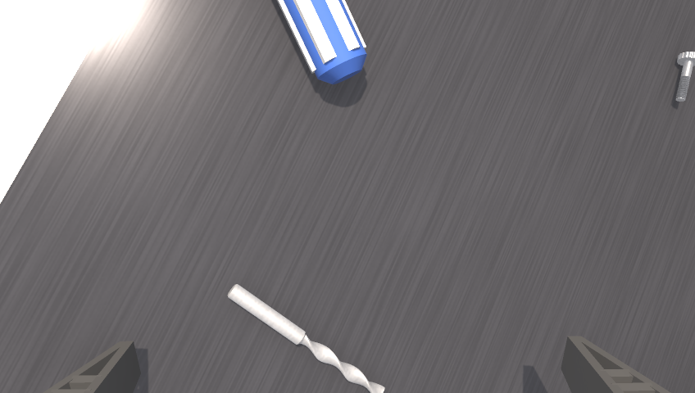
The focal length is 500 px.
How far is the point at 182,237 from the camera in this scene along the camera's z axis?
13.0 cm

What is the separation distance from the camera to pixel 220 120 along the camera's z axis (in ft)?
0.44

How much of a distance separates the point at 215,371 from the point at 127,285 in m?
0.03

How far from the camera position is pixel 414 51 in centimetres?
14.9

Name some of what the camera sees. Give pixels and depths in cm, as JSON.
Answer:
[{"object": "bolt", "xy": [685, 74], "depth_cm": 17.2}]

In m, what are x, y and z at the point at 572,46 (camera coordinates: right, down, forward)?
(0.075, -0.050, 0.165)

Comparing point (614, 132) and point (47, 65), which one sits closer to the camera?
point (47, 65)

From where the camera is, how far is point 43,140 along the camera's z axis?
0.12m

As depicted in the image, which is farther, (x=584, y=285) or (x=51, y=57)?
(x=584, y=285)

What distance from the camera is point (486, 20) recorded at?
0.16 m

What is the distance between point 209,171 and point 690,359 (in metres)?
0.18

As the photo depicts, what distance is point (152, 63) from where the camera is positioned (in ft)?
0.42

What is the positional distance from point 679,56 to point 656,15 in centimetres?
1.6

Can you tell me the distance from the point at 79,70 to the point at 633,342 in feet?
0.62

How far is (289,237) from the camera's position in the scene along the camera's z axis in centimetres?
13.8

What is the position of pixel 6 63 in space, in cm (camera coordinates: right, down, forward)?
(-8.3, -3.2, 12.0)

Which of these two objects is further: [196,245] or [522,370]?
[522,370]

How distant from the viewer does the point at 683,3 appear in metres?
0.18
